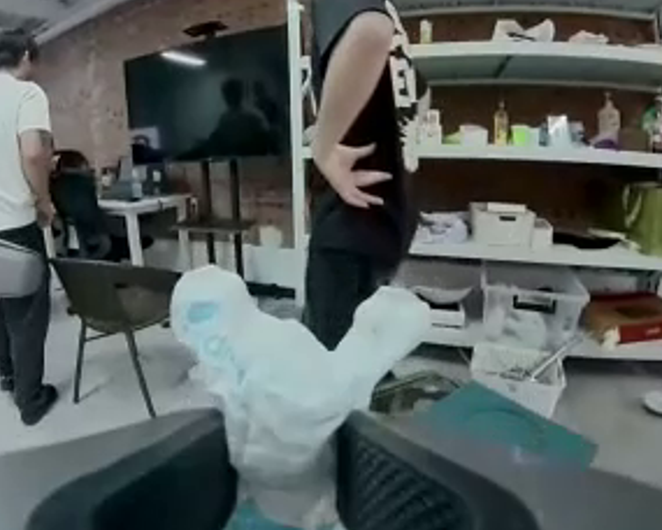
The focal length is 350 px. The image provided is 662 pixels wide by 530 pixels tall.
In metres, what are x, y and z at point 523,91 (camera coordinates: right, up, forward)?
(1.066, 0.914, 1.684)

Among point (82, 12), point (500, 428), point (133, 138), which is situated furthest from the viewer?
point (82, 12)

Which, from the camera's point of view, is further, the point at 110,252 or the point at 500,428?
the point at 110,252

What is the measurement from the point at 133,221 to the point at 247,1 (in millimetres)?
1704

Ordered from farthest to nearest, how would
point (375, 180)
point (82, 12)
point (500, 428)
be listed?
1. point (82, 12)
2. point (375, 180)
3. point (500, 428)

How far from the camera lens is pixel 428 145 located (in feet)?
4.55

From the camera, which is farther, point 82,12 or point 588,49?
point 82,12

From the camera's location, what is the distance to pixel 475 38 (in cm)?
168.2

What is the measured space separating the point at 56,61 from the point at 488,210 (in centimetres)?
416.8

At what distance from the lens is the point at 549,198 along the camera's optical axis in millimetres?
1774

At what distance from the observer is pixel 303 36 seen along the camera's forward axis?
1.44 m

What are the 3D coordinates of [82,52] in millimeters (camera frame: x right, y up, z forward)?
(-2355, 2040, 2528)

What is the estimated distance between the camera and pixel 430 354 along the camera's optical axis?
174.6 centimetres

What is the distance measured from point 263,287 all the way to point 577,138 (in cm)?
207.6

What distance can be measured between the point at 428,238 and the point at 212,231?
1.17 metres

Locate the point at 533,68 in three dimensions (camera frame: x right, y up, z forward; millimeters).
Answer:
(957, 884, 1395)

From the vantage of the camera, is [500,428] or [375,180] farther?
[375,180]

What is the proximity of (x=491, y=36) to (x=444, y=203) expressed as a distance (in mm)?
977

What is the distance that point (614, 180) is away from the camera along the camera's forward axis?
1.53 meters

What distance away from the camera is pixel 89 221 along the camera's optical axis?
1865 mm

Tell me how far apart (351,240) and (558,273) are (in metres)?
1.36

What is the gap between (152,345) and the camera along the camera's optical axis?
1.79 meters

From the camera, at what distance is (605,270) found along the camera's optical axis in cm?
174.4
